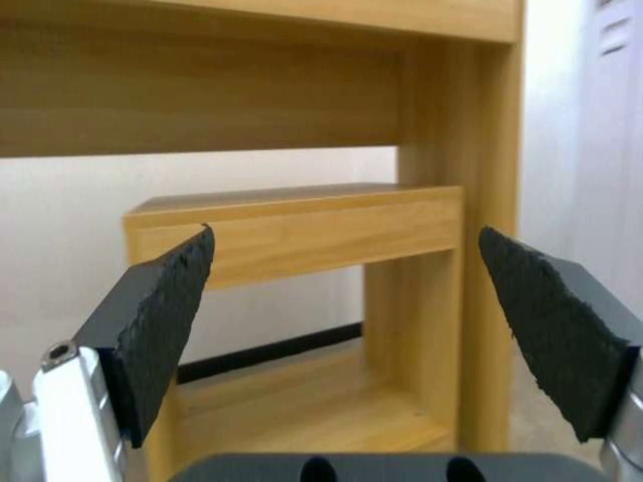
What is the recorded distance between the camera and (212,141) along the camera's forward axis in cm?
71.3

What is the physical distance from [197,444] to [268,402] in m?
0.176

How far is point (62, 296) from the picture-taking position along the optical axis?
0.903m

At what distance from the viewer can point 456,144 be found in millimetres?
705

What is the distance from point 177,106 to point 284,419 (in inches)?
22.27

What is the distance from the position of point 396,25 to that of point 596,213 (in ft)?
3.469

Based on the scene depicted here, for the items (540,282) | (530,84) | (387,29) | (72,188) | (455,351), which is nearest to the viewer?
(540,282)

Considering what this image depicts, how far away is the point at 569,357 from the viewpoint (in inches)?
3.26

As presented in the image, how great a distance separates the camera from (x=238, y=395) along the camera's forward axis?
0.815 metres

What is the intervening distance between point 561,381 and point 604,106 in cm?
137.4

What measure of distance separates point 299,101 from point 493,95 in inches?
16.37

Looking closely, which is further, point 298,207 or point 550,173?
point 550,173

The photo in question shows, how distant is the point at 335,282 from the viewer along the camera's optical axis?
122.7 cm

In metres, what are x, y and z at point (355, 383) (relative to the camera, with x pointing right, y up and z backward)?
(0.084, -0.285, -0.849)

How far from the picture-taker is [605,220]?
1.097m

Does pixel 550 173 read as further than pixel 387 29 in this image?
Yes

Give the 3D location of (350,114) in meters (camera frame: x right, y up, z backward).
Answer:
(0.067, 0.240, -0.826)

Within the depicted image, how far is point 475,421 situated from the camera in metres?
0.709

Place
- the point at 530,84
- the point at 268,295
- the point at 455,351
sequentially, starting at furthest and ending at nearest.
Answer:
the point at 530,84 > the point at 268,295 > the point at 455,351

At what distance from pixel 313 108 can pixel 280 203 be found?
0.353m

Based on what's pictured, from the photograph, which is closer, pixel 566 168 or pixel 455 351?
pixel 455 351

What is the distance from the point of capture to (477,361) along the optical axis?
0.688 m

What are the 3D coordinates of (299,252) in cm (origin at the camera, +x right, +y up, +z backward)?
(-3.9, -1.5, -51.6)
